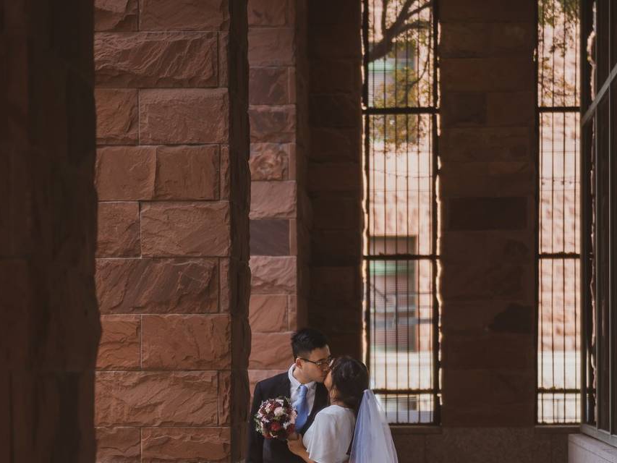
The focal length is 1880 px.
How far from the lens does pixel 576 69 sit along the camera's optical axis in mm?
17774

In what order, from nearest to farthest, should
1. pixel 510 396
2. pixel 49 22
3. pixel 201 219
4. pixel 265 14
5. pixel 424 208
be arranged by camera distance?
pixel 49 22, pixel 201 219, pixel 265 14, pixel 510 396, pixel 424 208

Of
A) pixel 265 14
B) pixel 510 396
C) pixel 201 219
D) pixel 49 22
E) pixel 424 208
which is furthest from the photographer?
pixel 424 208

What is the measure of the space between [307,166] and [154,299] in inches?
338

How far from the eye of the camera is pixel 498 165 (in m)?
17.4

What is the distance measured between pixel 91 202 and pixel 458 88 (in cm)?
1359

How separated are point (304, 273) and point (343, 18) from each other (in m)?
2.75

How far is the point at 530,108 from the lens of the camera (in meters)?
17.4

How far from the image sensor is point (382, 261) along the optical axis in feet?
58.7

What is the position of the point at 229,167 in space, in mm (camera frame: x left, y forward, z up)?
(363, 8646, 295)

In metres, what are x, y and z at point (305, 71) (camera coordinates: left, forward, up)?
(0.03, 16.70, 1.42)

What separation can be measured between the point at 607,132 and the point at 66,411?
10835 millimetres

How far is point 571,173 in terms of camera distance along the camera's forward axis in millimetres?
17803

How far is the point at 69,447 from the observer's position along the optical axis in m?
3.72

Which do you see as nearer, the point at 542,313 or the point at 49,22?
the point at 49,22

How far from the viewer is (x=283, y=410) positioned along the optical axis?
947 cm

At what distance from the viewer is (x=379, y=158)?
17.9m

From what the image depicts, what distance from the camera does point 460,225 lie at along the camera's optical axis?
57.2 feet

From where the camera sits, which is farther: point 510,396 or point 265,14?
point 510,396

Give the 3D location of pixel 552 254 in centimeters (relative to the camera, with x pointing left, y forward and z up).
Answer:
(-230, 1773, -22)

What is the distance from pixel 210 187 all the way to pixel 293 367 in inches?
80.6

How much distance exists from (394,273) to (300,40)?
9.94 feet

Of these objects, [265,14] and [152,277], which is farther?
[265,14]
